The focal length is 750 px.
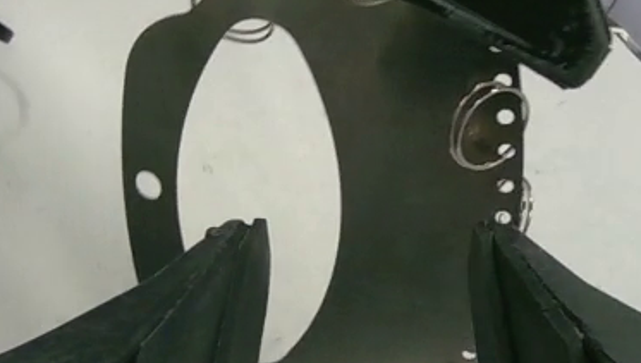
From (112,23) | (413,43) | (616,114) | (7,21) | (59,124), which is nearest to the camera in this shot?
(413,43)

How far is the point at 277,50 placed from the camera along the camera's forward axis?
0.61m

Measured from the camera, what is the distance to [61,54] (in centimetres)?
52.2

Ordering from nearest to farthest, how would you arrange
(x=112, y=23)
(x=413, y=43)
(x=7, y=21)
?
(x=413, y=43)
(x=7, y=21)
(x=112, y=23)

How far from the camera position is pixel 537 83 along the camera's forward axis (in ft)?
2.35

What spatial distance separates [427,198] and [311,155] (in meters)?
0.32

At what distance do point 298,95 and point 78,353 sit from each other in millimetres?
497

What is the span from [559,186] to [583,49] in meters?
0.47

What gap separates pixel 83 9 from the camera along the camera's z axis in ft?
1.86

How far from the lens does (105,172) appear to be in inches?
17.81

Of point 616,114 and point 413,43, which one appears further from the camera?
point 616,114

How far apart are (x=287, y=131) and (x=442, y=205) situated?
342 millimetres

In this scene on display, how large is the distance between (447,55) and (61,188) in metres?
0.30

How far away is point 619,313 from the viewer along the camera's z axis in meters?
0.10

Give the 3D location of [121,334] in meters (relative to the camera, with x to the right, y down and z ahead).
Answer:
(-0.023, 0.018, 0.091)

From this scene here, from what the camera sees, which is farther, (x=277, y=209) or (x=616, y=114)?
(x=616, y=114)

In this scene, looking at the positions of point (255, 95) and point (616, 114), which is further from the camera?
point (616, 114)

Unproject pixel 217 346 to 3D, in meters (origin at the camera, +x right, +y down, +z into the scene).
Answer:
(-0.014, 0.023, 0.105)

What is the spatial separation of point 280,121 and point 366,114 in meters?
0.34

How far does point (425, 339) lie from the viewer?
21.2 centimetres

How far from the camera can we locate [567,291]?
0.10m

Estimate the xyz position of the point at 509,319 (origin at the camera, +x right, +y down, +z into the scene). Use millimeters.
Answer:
(27, 19, 104)

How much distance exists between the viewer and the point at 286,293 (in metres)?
0.42
